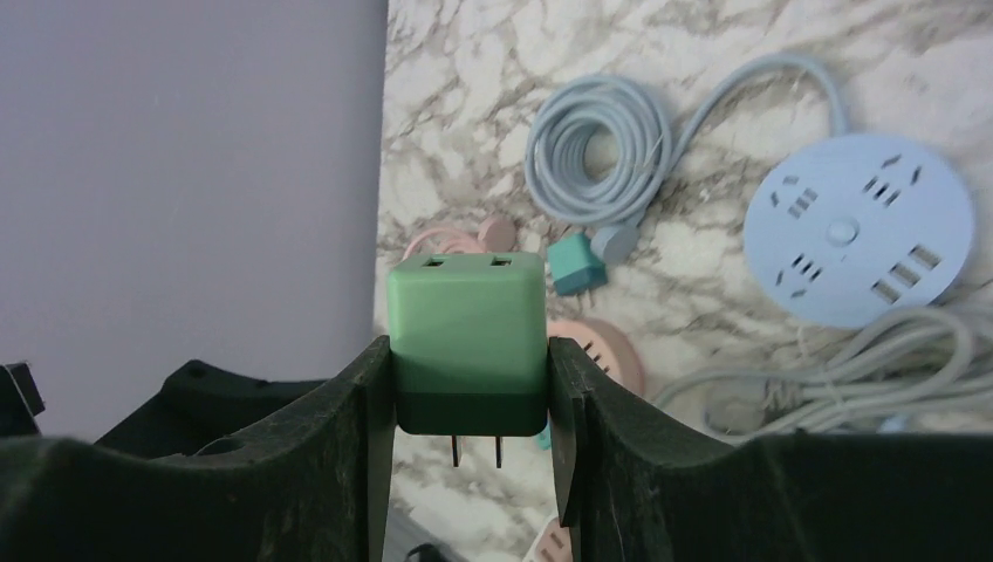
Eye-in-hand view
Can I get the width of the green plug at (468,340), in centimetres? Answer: 3.9 centimetres
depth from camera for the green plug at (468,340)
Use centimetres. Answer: 12.5 centimetres
